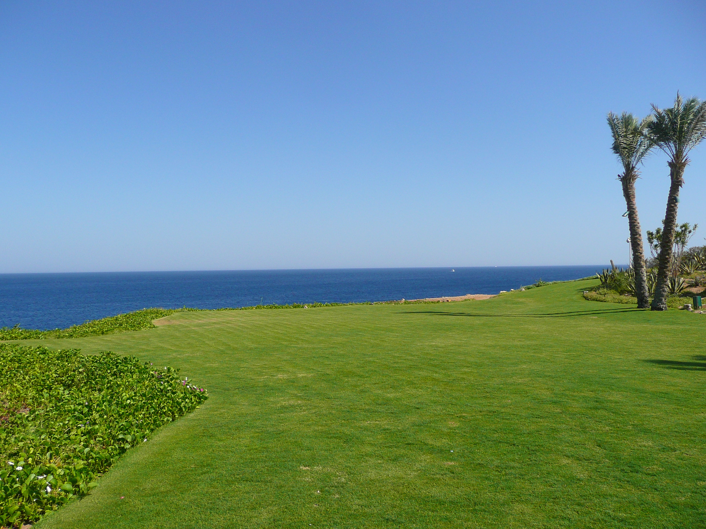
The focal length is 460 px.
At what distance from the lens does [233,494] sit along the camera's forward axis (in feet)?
18.0

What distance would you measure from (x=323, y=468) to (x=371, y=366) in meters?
6.12

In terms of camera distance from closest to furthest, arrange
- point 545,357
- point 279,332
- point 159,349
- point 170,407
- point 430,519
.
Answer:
point 430,519
point 170,407
point 545,357
point 159,349
point 279,332

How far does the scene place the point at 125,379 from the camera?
1010 cm

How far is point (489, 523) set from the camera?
4739mm

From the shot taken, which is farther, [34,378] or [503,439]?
[34,378]

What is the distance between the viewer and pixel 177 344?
16.9 metres

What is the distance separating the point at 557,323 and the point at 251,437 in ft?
56.6

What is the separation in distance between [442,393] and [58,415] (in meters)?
7.04

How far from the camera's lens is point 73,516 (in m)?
5.11

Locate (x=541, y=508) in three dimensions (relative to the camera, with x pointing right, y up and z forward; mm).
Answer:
(2041, -2649, 5008)

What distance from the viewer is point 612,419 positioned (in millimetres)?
7635

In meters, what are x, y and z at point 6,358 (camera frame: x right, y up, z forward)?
(-8.92, -2.42, 11.65)

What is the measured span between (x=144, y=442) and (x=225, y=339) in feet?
34.2

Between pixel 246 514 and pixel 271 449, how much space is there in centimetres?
180

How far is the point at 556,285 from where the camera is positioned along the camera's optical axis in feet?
159

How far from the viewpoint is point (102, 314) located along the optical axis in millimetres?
64112

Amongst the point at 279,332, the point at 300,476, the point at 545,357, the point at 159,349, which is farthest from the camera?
the point at 279,332

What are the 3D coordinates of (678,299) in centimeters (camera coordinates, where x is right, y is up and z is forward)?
(1939, -209, 2775)

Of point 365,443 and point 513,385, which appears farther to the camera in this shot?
point 513,385

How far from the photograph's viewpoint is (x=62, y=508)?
531 centimetres

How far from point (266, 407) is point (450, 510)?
4.75 meters

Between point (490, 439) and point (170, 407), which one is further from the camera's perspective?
point (170, 407)
